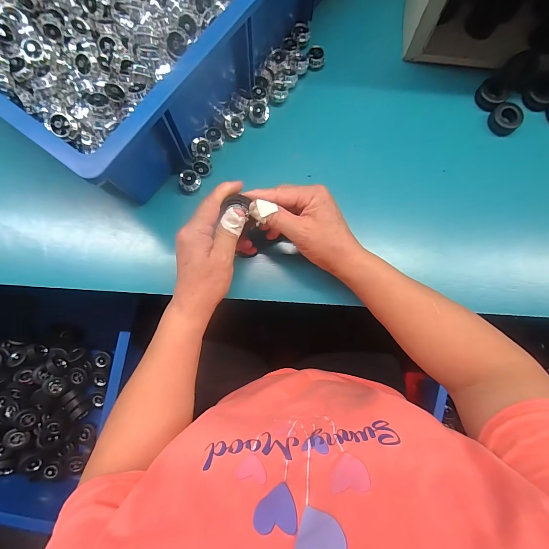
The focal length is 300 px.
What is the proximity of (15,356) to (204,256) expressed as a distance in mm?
511

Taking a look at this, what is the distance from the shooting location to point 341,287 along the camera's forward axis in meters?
0.36

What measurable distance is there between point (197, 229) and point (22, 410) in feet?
1.71

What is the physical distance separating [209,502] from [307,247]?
22.3 centimetres

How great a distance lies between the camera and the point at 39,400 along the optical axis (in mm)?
521

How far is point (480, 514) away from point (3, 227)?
535mm

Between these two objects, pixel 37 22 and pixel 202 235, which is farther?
pixel 37 22

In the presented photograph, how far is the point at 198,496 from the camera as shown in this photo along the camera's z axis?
18.4cm

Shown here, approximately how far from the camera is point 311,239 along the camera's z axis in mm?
296

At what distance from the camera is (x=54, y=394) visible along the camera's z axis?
528mm

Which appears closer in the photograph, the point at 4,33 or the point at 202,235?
the point at 202,235

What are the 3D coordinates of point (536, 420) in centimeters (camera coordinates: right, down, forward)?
(20.0, 11.1, 21.1)

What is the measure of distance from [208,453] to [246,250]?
0.21m

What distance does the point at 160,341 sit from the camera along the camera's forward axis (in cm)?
30.2

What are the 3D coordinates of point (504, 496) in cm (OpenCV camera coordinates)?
(14.0, 13.5, 16.5)

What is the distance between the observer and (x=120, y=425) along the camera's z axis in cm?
28.2

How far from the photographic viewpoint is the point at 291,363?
566mm

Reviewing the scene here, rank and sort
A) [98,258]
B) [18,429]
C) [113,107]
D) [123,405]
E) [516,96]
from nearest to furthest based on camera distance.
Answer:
[123,405], [113,107], [98,258], [516,96], [18,429]

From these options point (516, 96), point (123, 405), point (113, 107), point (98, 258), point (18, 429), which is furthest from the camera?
point (18, 429)

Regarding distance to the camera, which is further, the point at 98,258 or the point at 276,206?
the point at 98,258

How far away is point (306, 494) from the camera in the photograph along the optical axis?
174 millimetres

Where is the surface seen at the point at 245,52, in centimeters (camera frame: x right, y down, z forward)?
(-3.0, -24.2, 35.6)

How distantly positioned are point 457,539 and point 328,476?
0.07 meters
